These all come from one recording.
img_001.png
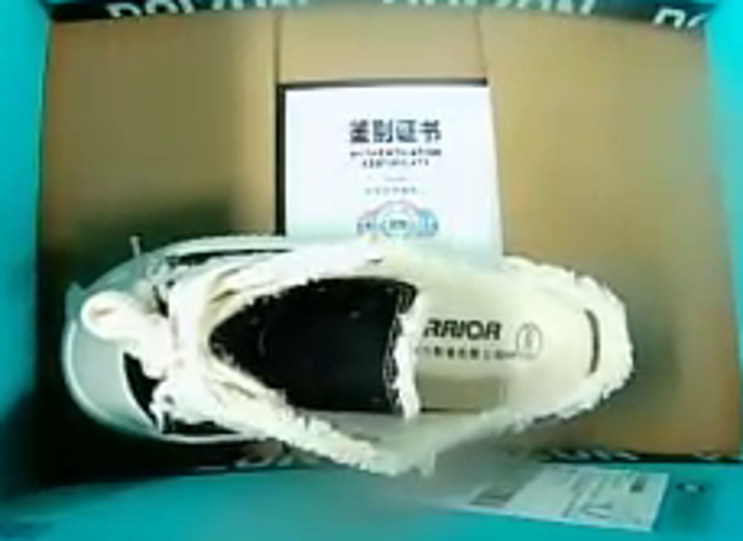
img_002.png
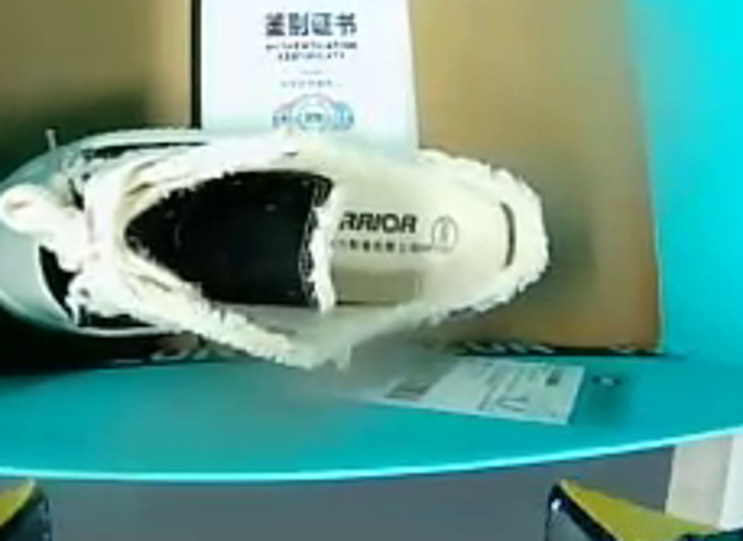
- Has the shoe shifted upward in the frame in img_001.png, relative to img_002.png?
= no
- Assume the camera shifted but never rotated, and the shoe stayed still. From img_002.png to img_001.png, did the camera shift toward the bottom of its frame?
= no
